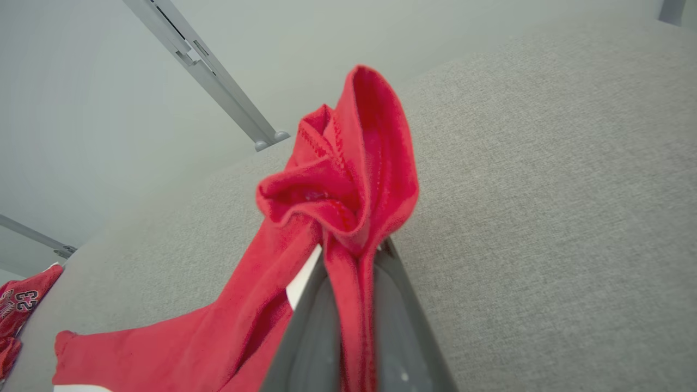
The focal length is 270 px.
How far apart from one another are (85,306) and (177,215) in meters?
0.174

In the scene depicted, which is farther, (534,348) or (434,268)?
(434,268)

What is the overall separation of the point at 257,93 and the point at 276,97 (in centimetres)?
4.6

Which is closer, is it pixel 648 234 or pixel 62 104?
pixel 648 234

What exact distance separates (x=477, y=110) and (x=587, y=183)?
119 mm

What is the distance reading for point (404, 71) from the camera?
62.1 centimetres

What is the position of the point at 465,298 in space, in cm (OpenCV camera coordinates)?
(7.2, 6.4, 16.4)

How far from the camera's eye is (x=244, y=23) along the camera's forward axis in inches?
21.20

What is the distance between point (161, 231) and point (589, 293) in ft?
1.566

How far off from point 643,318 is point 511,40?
32.6 cm

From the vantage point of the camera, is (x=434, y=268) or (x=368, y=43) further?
(x=368, y=43)

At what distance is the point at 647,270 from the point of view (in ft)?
0.443

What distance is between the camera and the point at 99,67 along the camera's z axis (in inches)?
22.93

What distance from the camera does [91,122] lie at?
677 millimetres

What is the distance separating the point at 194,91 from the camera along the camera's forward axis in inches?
25.13

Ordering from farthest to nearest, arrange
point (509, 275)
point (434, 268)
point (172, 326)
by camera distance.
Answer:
point (172, 326) → point (434, 268) → point (509, 275)

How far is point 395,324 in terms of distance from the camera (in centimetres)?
6.1

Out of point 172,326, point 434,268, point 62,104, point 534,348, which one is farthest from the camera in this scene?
point 62,104

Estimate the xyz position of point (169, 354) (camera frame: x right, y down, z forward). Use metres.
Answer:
(-0.150, 0.134, 0.218)

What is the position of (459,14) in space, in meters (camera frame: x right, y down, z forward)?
(0.228, -0.370, 0.542)

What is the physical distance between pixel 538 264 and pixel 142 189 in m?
1.055

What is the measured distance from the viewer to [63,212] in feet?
3.018

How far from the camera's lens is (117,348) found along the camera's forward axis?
0.248m
